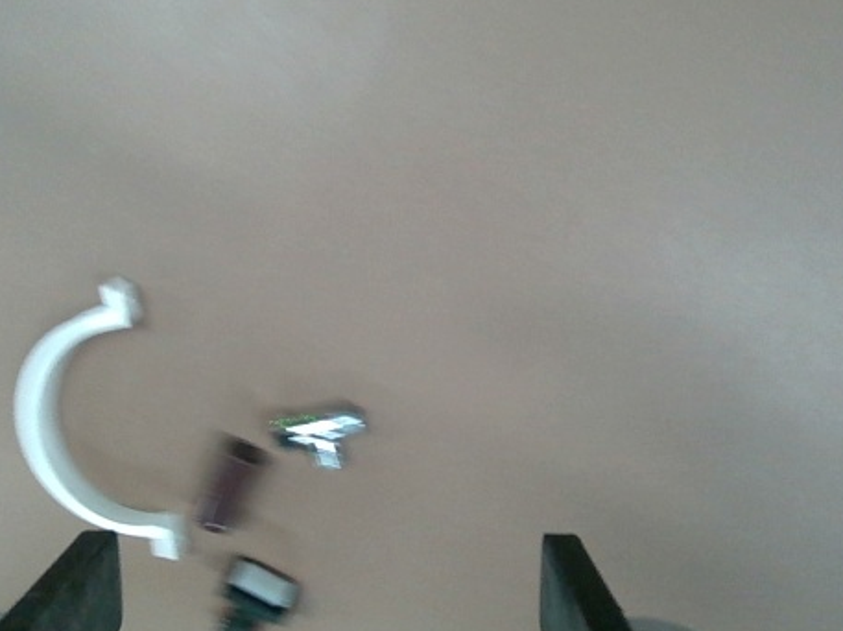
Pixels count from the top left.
Question: How much approach distance remains between the fingertips and the white curved clip at (x=39, y=382)? Measure in centimetres. No need to be exact. Tell me briefly.
Answer: 33 centimetres more.

Question: State whether the white curved clip at (x=39, y=382) appears left or right of the gripper. Tell me briefly.
Answer: Looks like left.

